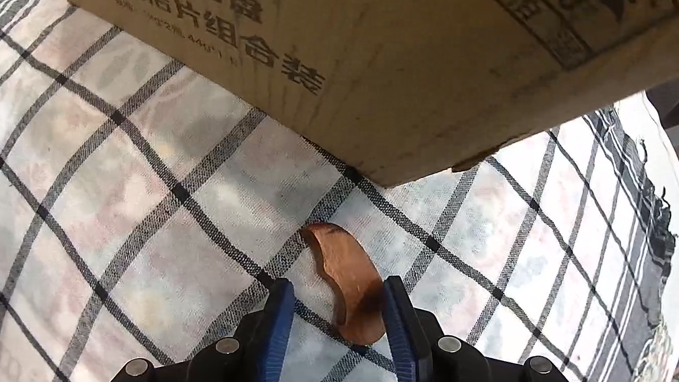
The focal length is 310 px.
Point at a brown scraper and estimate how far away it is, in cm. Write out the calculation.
Position in the image: (349, 288)
Opposite edges: (330, 288), (377, 271)
Span in pixels = √((377 - 330)² + (288 - 271)²) = 50 px
Physical span ≈ 2.0 cm
Depth = focal length · physical span / span in pixels = 310 · 2.0 / 50 = 12.4 cm
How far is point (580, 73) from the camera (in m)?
0.03
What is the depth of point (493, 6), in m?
0.03
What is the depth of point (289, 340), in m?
0.12
